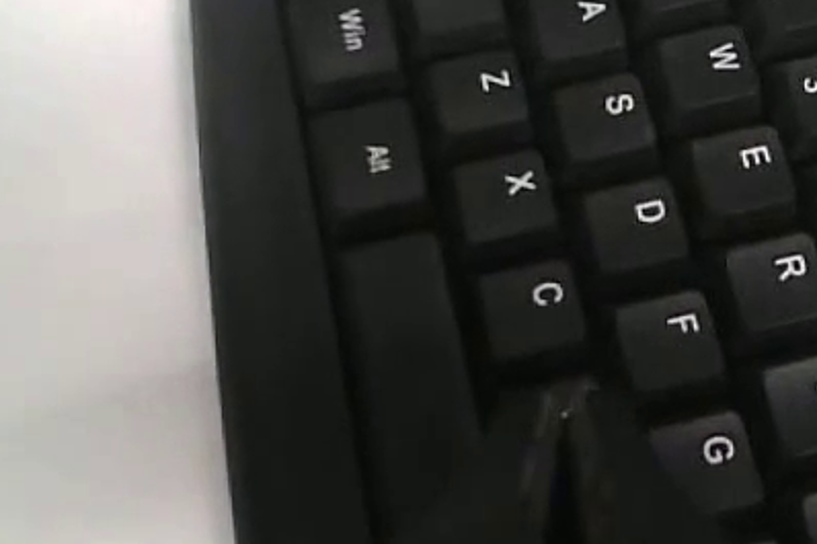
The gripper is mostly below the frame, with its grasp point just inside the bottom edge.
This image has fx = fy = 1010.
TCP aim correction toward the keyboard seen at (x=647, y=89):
1.5 cm right; 3.8 cm up
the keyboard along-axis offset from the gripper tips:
6.4 cm
